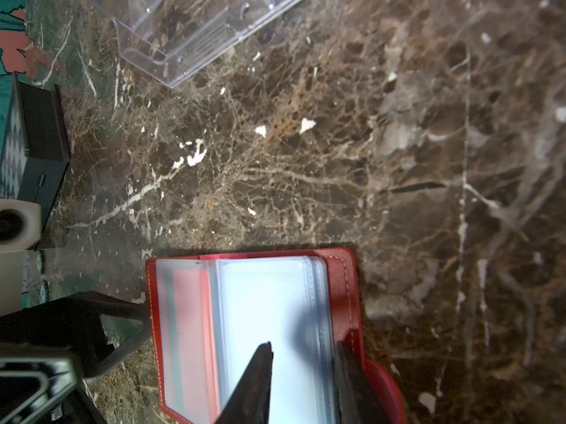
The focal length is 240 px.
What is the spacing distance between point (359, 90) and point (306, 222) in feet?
0.184

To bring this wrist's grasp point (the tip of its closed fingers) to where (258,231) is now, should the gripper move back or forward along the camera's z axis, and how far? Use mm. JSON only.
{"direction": "forward", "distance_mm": 35}

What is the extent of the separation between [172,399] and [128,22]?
286 mm

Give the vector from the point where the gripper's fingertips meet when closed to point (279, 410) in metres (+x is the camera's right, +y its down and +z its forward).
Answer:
(-0.008, 0.032, 0.014)

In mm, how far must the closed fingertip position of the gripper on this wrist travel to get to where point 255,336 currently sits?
30

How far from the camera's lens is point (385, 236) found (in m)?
0.087

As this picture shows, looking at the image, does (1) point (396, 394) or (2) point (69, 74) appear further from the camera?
(2) point (69, 74)

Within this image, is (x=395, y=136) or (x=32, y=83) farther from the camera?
(x=32, y=83)

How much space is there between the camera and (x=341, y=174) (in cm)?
9.9

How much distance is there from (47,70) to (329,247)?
0.516m

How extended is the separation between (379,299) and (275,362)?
5.6 cm

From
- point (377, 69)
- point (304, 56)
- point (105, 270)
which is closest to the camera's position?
point (377, 69)

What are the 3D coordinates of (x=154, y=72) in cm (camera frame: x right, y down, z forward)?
(-9.8, -10.0, 19.5)

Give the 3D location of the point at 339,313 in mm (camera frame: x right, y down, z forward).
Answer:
(23, 38, 93)

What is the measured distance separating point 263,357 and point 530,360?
8.0cm

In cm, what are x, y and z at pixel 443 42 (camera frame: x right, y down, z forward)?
(5.4, -5.3, 7.7)

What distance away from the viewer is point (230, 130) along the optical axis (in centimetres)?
14.2

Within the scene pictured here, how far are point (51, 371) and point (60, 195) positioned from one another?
0.323 m

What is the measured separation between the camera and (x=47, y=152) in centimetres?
31.8

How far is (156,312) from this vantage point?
17.5 cm

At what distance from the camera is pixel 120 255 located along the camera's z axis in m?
0.236

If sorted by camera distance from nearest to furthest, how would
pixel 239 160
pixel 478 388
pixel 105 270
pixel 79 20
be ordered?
1. pixel 478 388
2. pixel 239 160
3. pixel 105 270
4. pixel 79 20

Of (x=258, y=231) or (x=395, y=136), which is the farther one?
(x=258, y=231)

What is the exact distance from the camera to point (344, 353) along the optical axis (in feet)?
0.261

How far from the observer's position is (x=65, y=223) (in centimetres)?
34.8

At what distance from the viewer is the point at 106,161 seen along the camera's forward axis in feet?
0.842

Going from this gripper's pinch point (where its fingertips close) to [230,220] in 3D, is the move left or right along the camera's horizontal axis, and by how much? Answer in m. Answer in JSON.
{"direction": "left", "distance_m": 0.037}
